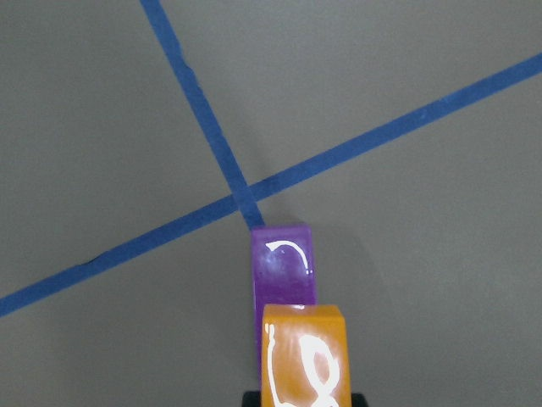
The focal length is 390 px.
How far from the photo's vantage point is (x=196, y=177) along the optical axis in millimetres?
223

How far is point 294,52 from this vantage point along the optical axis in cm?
21.9

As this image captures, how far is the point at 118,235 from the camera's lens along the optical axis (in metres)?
0.23

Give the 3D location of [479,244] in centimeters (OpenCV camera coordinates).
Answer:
(11.7, 2.4, 22.1)

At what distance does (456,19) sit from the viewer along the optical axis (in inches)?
8.51

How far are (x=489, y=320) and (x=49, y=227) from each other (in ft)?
0.85

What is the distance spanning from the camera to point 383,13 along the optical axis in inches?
8.54

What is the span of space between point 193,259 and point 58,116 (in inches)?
4.42

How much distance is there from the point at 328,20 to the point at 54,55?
15.6 centimetres

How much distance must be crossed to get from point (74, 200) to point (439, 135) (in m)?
0.21

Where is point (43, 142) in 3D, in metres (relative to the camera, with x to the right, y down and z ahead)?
(-0.131, -0.035, 0.224)

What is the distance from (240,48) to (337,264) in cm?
13.4

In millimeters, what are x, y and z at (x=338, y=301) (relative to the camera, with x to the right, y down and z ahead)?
(38, 57, 224)

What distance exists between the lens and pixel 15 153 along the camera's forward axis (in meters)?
0.23

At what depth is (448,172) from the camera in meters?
0.22

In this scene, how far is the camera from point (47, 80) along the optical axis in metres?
0.22

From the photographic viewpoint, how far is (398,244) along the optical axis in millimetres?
222

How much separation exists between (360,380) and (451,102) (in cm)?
16.6
